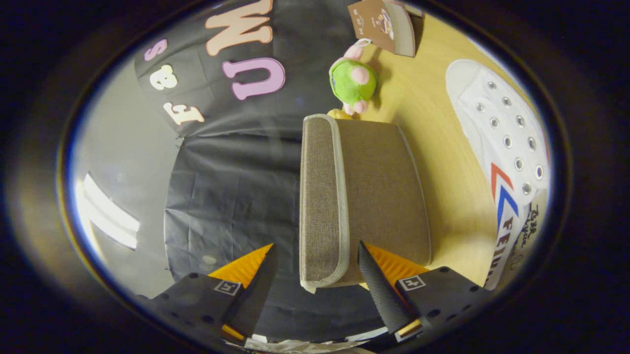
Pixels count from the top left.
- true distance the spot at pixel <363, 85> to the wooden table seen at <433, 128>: 187 mm
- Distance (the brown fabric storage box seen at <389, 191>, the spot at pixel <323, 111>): 817 mm
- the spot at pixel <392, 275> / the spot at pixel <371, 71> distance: 390 mm
